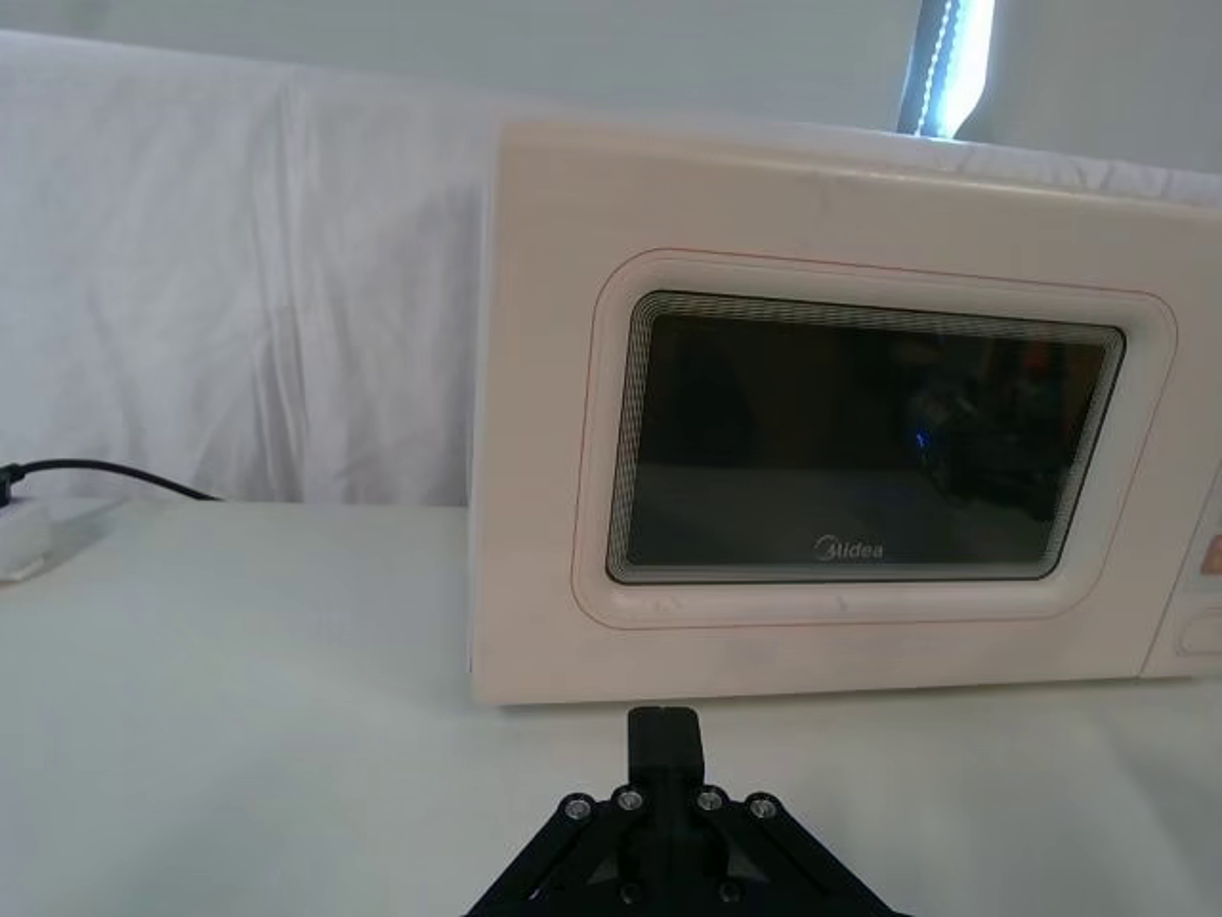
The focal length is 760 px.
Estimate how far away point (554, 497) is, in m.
0.30
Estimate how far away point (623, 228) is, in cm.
26.7
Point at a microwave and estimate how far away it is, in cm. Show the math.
Pixel: (837, 421)
Edges: (845, 151), (845, 690)
Span in the image = 690 − 151 = 539 px
Real span ≈ 24.1 cm
Depth = focal length × real span ÷ span in the image = 760 × 24.1 ÷ 539 = 34.0 cm
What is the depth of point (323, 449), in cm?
61.3
